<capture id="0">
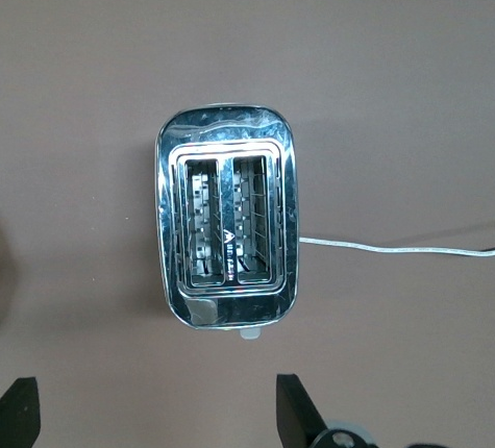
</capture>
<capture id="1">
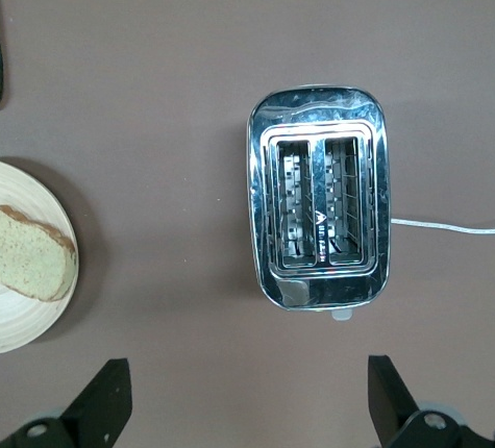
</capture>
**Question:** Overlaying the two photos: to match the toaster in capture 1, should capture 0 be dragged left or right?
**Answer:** Right.

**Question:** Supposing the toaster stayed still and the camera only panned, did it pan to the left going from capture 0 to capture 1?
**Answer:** Yes.

